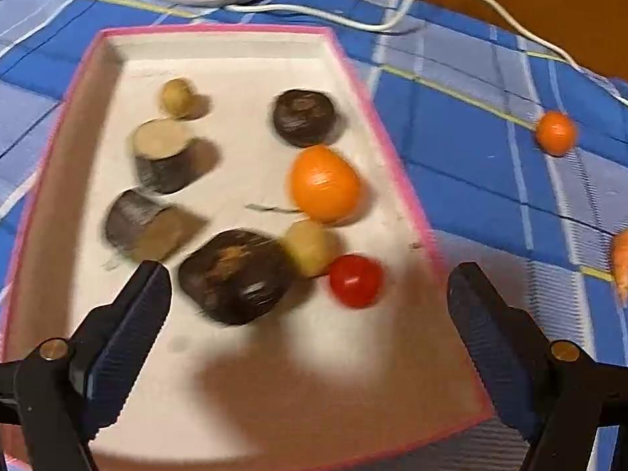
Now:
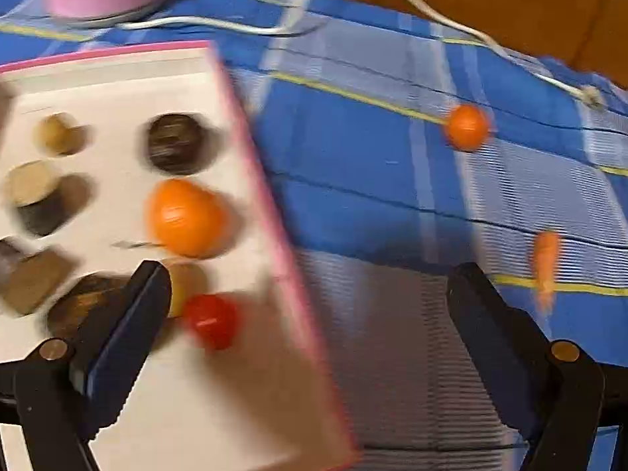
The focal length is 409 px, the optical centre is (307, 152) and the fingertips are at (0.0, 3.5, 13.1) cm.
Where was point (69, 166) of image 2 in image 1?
[194, 130]
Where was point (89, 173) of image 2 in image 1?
[214, 138]
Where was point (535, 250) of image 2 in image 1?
[612, 249]
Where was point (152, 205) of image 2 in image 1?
[288, 172]
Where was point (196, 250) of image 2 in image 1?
[335, 216]
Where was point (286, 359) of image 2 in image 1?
[420, 321]
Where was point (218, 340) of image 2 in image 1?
[357, 299]
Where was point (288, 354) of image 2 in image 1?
[421, 316]
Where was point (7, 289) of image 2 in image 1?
[134, 239]
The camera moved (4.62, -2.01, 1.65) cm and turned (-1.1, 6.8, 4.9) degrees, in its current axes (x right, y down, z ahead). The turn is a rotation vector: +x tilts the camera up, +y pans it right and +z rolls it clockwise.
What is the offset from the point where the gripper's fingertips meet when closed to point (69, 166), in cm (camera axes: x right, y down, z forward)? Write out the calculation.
Match in image 1: (194, 130)
Lens distortion: too large to triangulate
Depth by eye ≈ 23.0 cm
Right of the camera ≈ -15.3 cm
Down from the camera ≈ 0.9 cm
Offset = (right, down, depth) - fingertips = (-15.3, 0.9, 23.0) - (0.0, 3.5, 13.1) = (-15.3, -2.6, 9.9) cm
Between the fingers? no
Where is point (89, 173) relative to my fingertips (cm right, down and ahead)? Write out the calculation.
Match in image 1: (214, 138)
Lens distortion: too large to triangulate
Depth by eye ≈ 23.0 cm
Right of the camera ≈ -13.7 cm
Down from the camera ≈ 1.3 cm
Offset = (right, down, depth) - fingertips = (-13.7, 1.3, 23.0) - (0.0, 3.5, 13.1) = (-13.7, -2.2, 9.9) cm
Between the fingers? no
